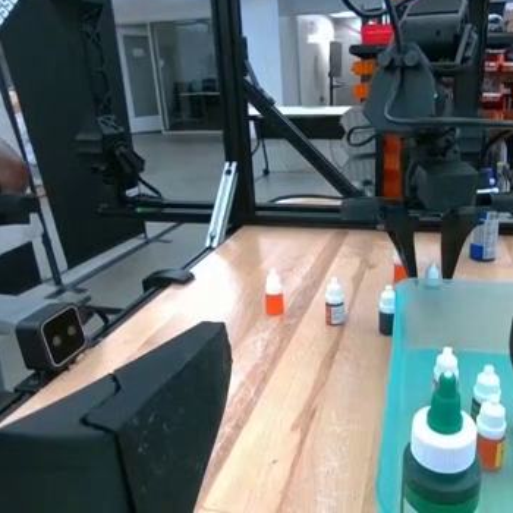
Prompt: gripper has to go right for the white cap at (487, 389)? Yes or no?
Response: Yes

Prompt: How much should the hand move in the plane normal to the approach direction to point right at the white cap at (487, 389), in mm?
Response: 97 mm right / 141 mm down

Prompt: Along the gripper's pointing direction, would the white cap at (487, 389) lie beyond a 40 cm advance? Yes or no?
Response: No

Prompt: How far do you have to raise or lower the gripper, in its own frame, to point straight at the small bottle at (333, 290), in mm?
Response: 150 mm down

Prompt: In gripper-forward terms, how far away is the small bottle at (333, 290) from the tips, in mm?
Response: Around 340 mm

